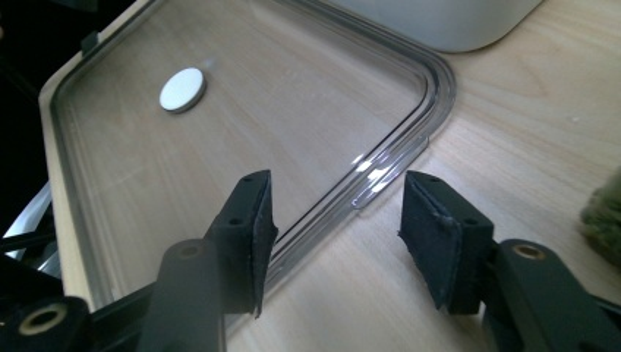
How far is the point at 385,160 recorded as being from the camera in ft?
0.447

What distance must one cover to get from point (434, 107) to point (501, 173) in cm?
3.9

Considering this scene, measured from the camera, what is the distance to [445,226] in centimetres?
7.2

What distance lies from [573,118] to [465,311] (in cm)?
9.2

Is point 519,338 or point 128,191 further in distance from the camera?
point 128,191

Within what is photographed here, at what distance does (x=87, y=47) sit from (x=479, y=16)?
14.04 inches

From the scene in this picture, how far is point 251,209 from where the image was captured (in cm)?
7.8

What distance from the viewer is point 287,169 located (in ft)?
0.511

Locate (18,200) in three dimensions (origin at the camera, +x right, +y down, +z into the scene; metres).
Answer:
(-1.031, 0.090, 1.117)

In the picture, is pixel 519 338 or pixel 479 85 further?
pixel 479 85

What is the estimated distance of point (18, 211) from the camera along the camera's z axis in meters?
1.135

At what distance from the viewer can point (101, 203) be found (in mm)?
199

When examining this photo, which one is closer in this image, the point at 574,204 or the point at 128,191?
the point at 574,204

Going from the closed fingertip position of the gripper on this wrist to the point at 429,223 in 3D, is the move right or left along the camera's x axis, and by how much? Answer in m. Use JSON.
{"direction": "right", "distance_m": 0.021}

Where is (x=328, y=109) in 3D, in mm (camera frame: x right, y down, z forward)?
(10, -33, 162)

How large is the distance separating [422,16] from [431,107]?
1.58 inches

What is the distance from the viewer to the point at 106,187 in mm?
206

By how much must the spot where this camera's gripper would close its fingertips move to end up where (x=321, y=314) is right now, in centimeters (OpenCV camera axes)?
(-0.4, 4.7, 0.8)

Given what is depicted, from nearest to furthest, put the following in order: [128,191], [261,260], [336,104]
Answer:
1. [261,260]
2. [336,104]
3. [128,191]

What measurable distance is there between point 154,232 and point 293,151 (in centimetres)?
8.8

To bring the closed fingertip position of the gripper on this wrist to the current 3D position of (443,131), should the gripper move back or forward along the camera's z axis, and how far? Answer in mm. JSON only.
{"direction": "forward", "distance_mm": 22}

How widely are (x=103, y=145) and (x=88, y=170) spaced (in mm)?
21

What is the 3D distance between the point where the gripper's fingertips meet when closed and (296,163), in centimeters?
4.7

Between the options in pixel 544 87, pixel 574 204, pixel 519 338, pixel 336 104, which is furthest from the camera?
pixel 336 104

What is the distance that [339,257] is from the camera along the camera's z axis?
12.8 centimetres

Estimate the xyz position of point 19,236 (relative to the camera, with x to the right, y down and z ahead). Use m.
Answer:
(-1.015, 0.217, 1.106)

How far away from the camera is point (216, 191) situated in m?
0.168
